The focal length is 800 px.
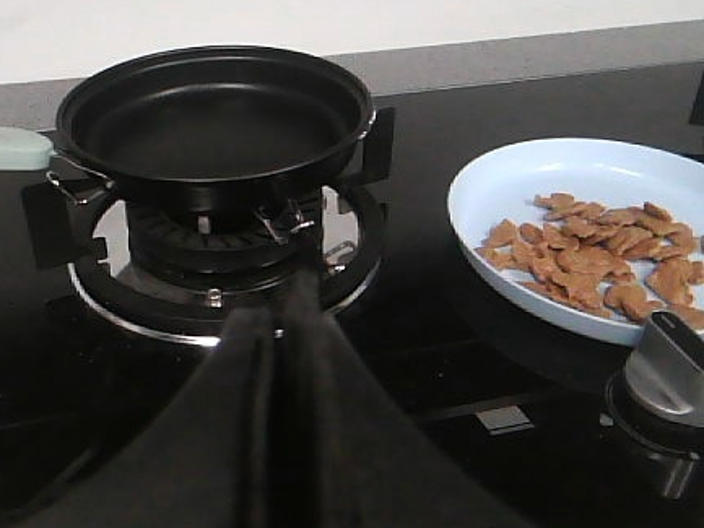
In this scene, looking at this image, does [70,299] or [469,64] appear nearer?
[70,299]

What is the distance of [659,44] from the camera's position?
74.7 cm

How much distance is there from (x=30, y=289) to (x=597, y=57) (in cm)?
52.9

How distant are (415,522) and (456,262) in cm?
38.9

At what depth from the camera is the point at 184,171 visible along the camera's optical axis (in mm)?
405

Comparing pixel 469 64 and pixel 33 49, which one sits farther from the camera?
pixel 469 64

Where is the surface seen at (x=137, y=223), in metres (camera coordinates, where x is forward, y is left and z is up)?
(0.413, 0.113, 0.021)

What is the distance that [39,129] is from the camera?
0.573m

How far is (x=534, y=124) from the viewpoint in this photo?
599 millimetres

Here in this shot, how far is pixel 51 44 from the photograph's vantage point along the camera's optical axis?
0.626 metres

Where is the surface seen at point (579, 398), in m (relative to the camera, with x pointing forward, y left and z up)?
(0.375, -0.101, -0.059)

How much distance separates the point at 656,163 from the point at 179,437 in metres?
0.481

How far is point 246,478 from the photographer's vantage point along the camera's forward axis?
7.6 centimetres

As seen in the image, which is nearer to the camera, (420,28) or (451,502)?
(451,502)

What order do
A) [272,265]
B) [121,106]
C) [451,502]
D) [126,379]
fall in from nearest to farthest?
[451,502] → [126,379] → [272,265] → [121,106]

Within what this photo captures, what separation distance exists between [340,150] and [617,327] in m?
0.149

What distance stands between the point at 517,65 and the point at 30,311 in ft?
1.545

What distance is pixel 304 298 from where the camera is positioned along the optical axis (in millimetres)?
388

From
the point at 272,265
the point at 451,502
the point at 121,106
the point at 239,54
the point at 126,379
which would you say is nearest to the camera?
the point at 451,502

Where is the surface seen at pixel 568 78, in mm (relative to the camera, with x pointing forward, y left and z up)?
(671, -180, 155)

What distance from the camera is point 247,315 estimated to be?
0.383 ft

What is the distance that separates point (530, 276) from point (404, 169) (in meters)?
0.139

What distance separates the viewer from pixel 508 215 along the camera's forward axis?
0.480 metres
